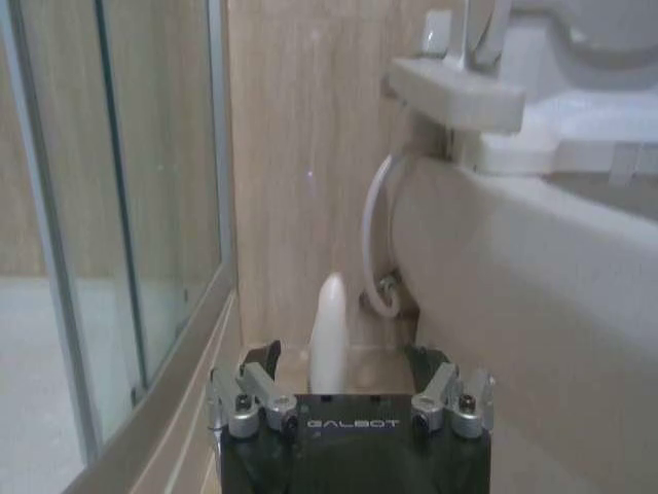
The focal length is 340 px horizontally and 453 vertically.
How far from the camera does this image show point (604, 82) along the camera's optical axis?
44.8 cm

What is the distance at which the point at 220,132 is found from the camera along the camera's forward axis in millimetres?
549

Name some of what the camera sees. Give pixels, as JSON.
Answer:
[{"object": "toilet brush", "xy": [329, 331]}]

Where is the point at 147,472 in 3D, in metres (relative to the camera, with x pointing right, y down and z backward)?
(-0.169, 0.154, -0.306)

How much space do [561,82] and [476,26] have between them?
12.6 centimetres

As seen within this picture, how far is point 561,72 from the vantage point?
0.44 m

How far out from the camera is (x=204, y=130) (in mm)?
541

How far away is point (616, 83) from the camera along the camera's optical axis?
17.66 inches

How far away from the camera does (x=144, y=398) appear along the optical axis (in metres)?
0.30

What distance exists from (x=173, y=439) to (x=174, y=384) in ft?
0.14

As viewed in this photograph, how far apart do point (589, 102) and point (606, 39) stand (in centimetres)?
5.7

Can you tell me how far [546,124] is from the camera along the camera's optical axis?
0.44m

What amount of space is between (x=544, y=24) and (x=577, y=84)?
0.08 m

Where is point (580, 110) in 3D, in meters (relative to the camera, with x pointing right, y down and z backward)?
(0.331, -0.138, -0.443)

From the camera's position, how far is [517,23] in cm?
41.6
